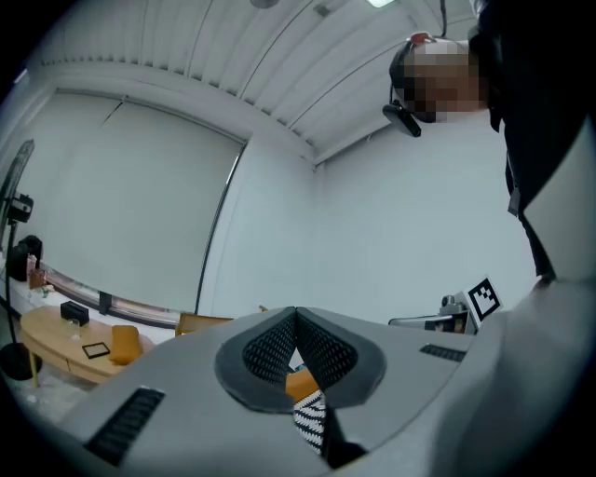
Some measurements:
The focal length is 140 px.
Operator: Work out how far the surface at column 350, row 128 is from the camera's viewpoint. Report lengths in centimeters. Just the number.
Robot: 133.5
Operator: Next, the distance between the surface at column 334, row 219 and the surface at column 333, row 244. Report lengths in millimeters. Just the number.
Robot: 282
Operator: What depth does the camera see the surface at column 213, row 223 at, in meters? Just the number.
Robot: 1.151
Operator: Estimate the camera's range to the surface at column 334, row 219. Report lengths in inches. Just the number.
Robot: 58.8
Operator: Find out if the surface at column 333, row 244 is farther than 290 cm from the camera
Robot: no
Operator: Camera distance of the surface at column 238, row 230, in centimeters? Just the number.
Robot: 117.9
